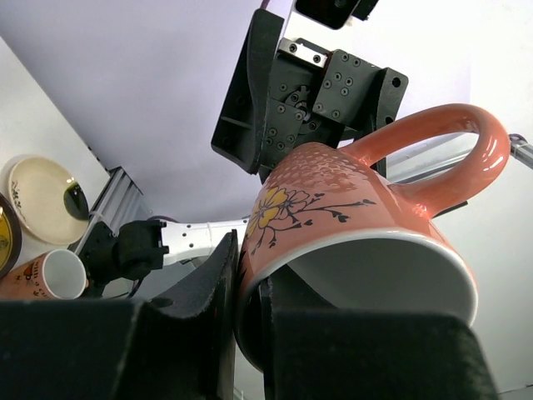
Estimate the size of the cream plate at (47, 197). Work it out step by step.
True size ≈ 15.1 cm
Opposite edges: (27, 158), (69, 243)
Size in the image = √((69 - 27)² + (243 - 158)²) = 95 px
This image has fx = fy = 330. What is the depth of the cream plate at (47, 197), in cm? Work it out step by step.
Distance = focal length · true size / size in the image = 330 · 15.1 / 95 = 52.5 cm
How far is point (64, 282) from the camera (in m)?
0.423
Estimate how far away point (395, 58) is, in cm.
73.0
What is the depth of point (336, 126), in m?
0.261
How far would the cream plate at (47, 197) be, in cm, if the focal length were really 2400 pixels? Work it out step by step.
Distance = focal length · true size / size in the image = 2400 · 15.1 / 95 = 381.5 cm
